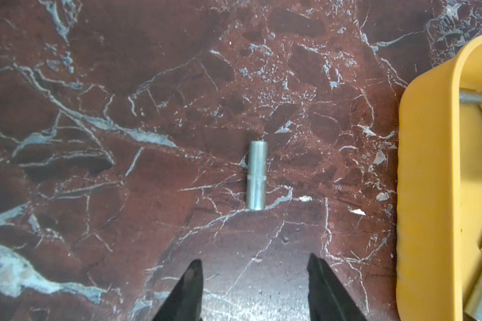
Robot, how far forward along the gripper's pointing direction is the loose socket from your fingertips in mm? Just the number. 87
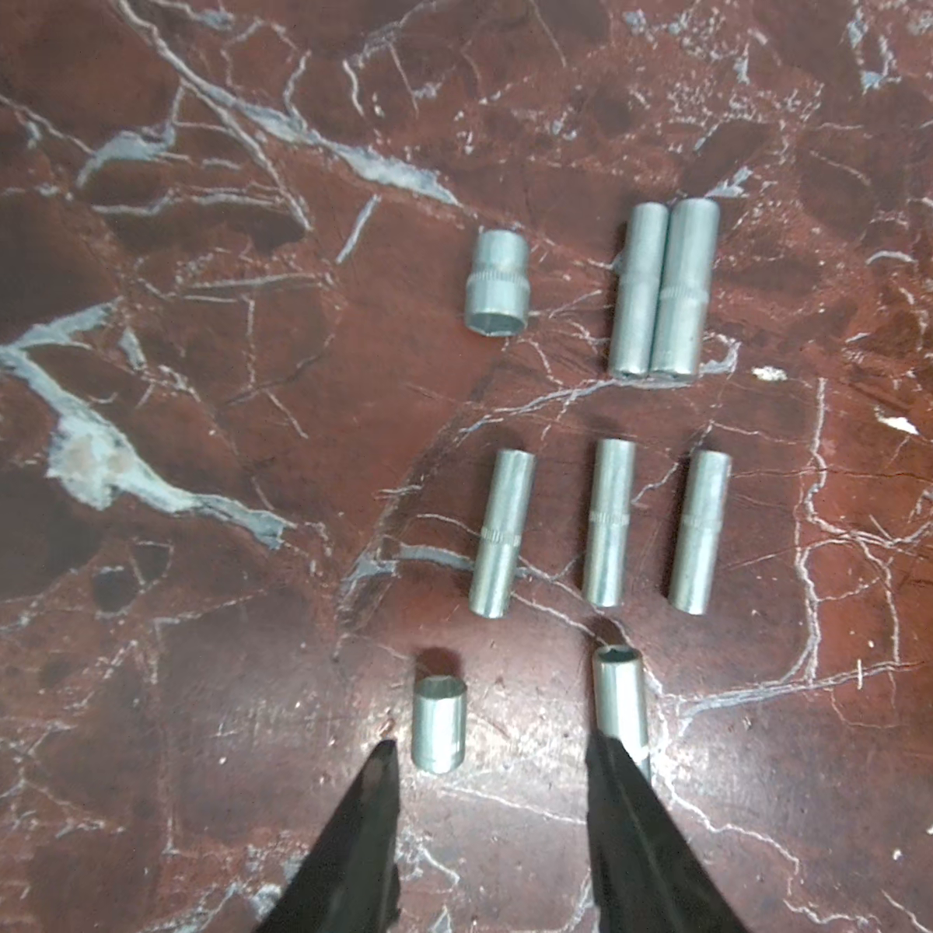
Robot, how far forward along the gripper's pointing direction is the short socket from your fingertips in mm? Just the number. 36
